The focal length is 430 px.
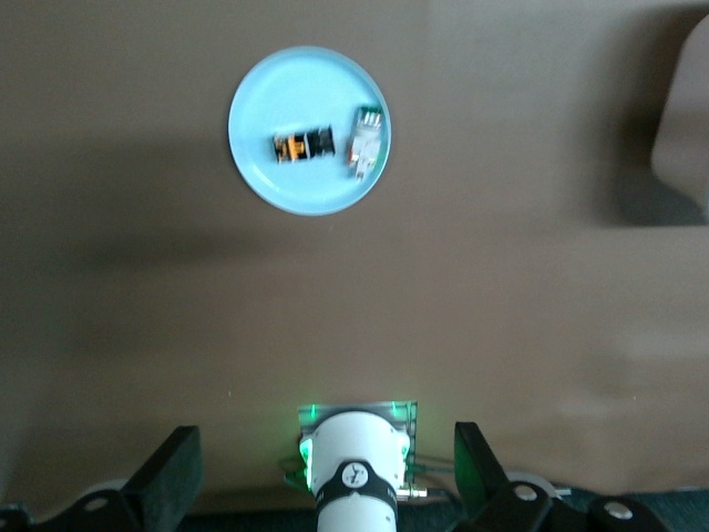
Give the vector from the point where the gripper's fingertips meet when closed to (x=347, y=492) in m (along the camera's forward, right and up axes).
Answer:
(0.431, -0.005, -0.247)

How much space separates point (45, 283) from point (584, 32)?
29.23 inches

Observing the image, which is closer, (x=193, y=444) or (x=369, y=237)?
(x=193, y=444)

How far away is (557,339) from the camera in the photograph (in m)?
0.659

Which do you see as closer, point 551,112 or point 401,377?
point 551,112

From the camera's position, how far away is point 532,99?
497mm

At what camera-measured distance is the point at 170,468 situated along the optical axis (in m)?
0.125

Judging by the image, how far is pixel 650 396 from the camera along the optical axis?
719 millimetres

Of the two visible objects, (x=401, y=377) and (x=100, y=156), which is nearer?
(x=100, y=156)

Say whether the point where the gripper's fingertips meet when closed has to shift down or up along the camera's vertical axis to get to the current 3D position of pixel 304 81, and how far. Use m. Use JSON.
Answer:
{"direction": "up", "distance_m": 0.274}

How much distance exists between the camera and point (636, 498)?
84.3 centimetres

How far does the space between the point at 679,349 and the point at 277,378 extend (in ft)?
2.097

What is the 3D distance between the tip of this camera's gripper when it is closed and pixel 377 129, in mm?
388

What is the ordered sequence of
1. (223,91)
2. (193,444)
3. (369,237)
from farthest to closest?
(369,237) → (223,91) → (193,444)

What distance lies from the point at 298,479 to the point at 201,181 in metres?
0.559

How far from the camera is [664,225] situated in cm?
57.5

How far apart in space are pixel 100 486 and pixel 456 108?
0.872 metres

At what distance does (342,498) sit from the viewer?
59.1 cm

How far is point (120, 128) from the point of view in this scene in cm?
49.7

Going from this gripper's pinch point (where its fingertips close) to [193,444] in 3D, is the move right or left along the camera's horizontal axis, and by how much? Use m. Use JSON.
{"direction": "left", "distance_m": 0.046}

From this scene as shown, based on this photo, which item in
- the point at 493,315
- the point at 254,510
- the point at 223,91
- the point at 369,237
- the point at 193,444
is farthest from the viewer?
the point at 254,510

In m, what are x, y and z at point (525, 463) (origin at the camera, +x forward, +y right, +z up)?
(0.791, 0.311, -0.359)

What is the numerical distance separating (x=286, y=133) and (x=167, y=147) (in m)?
0.143

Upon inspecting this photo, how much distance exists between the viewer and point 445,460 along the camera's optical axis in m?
0.781

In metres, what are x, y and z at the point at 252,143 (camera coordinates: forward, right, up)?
(0.507, -0.126, 0.150)

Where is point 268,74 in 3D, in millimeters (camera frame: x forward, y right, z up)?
(473, -99, 217)

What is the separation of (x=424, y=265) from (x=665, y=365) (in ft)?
1.465
